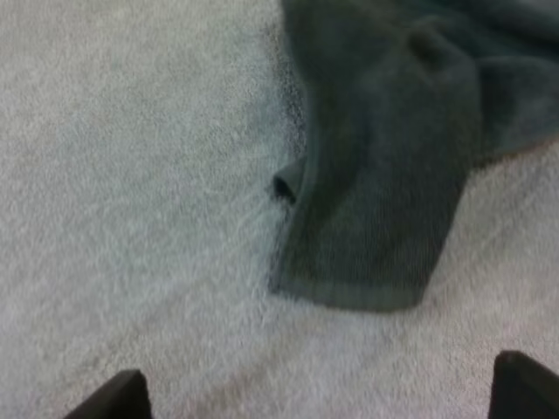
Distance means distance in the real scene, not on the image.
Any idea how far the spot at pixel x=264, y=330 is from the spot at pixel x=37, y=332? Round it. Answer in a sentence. A straight line from the spot at pixel x=264, y=330 to the spot at pixel x=37, y=332 would be 5 inches long.
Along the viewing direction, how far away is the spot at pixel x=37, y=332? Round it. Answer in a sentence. The picture puts the spot at pixel x=37, y=332 at a depth of 12 inches.
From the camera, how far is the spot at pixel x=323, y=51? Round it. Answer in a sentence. The depth of the spot at pixel x=323, y=51 is 14 inches.
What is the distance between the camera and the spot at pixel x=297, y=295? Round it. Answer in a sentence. From where the picture was taken, the spot at pixel x=297, y=295 is about 13 inches away.
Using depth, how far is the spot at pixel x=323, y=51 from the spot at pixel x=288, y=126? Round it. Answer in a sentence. The spot at pixel x=323, y=51 and the spot at pixel x=288, y=126 are 2 inches apart.
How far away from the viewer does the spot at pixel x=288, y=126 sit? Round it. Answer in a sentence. The spot at pixel x=288, y=126 lies at roughly 14 inches from the camera.
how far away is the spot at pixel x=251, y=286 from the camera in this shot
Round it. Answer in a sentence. In camera coordinates, the spot at pixel x=251, y=286 has a depth of 13 inches.
